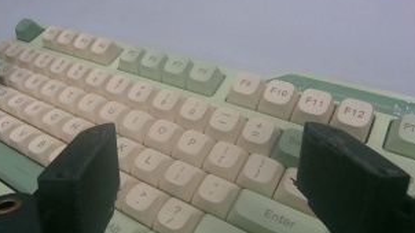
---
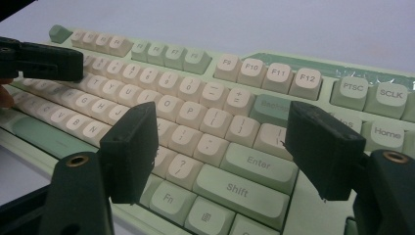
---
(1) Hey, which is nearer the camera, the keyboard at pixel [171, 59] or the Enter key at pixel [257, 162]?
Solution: The Enter key.
